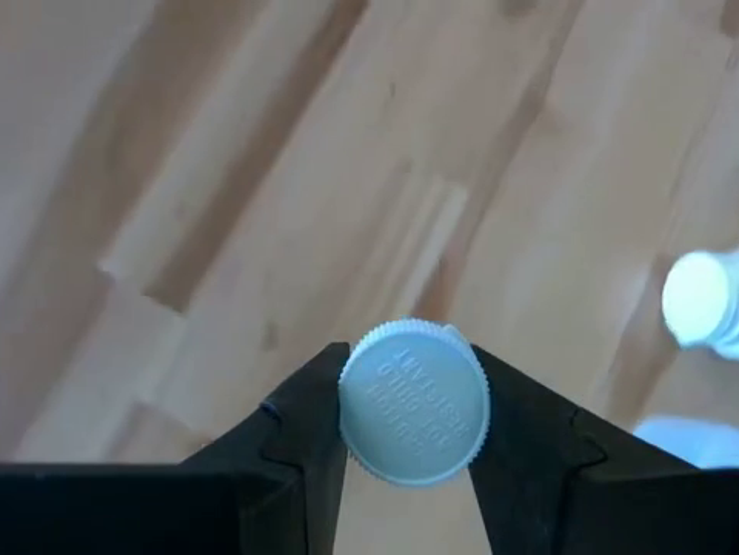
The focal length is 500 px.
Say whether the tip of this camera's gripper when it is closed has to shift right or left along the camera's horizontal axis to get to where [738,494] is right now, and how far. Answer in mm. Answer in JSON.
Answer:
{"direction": "right", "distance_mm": 18}

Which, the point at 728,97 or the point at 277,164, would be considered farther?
the point at 728,97

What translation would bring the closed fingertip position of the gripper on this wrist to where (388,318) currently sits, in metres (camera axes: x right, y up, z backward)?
(0.000, 0.001, -0.118)

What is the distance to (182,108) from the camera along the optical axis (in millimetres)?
232

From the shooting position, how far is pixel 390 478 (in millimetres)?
84

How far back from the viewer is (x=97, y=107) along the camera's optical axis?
22.9 centimetres

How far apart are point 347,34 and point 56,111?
0.463 ft

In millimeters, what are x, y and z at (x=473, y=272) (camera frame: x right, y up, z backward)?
(48, 2, -233)

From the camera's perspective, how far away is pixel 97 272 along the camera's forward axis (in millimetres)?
219

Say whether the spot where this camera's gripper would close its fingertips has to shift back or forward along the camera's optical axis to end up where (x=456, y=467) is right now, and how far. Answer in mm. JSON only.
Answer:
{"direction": "back", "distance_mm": 26}

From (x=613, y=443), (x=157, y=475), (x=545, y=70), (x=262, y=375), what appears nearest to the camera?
(x=157, y=475)

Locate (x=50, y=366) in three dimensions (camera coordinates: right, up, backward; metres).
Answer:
(-0.138, -0.038, -0.212)

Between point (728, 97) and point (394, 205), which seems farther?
point (728, 97)

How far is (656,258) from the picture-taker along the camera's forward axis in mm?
242

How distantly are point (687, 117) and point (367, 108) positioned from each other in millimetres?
164

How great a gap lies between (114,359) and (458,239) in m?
0.163

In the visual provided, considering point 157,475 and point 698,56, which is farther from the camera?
point 698,56

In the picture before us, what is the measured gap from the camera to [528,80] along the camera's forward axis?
0.818ft

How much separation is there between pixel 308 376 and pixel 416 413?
19mm

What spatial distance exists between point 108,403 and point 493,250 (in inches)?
7.27

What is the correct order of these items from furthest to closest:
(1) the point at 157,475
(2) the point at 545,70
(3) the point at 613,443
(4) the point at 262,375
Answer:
(2) the point at 545,70
(4) the point at 262,375
(3) the point at 613,443
(1) the point at 157,475

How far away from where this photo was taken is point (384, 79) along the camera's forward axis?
0.796 feet

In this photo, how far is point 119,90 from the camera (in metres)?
0.231

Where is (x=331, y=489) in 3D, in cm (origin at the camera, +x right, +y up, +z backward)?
(-0.6, -3.4, -7.9)

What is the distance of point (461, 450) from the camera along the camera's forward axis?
0.083 meters

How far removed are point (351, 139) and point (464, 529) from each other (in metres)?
0.184

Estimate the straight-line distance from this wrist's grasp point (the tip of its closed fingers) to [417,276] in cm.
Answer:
12.4
